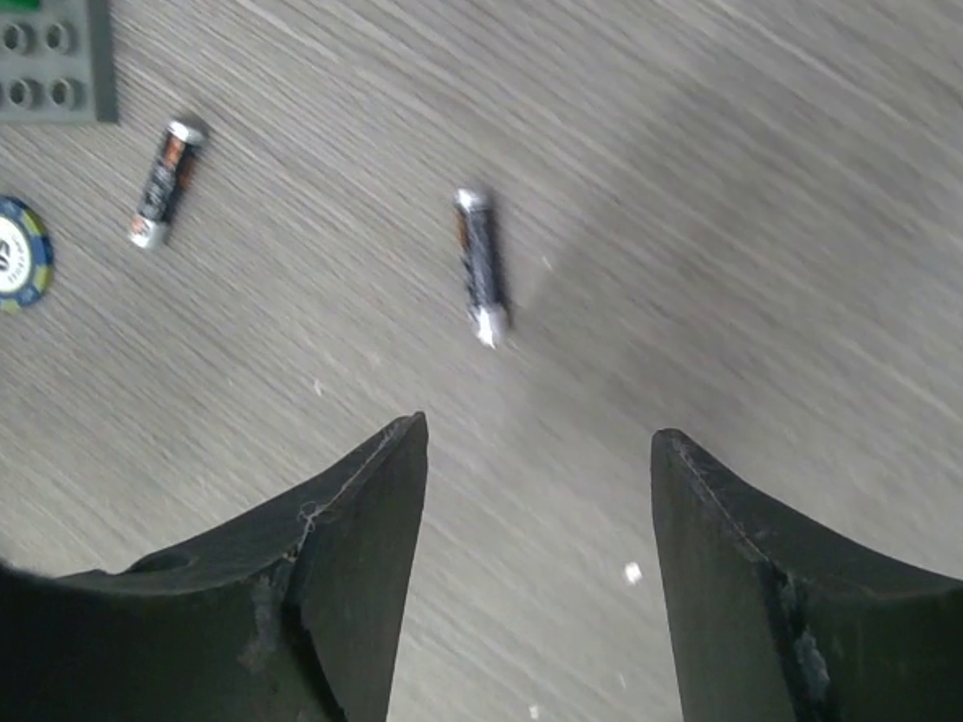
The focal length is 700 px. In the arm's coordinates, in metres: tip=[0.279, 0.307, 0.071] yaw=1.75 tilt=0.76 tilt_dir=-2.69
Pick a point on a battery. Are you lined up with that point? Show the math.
Battery: at (491, 315)
Spot straight below the gripper: (587, 387)
Offset right in the picture ≈ -0.027 m
Offset up in the picture ≈ 0.020 m
Picture right, in the arm's axes = (cos(yaw), sin(yaw)) = (cos(1.75), sin(1.75)) = (-0.178, 0.984)
Picture up, in the arm's axes = (-sin(yaw), cos(yaw)) = (-0.984, -0.178)
Move = offset right * picture right + offset up * picture up = -0.027 * (-0.178, 0.984) + 0.020 * (-0.984, -0.178) = (-0.015, -0.030) m
New position = tip + move = (0.279, 0.307) + (-0.015, -0.030) = (0.264, 0.277) m
Distance to move = sqrt((-0.015)^2 + (-0.030)^2) = 0.034 m
Lined up (within 0.02 m)? 0.034 >= 0.02, so no
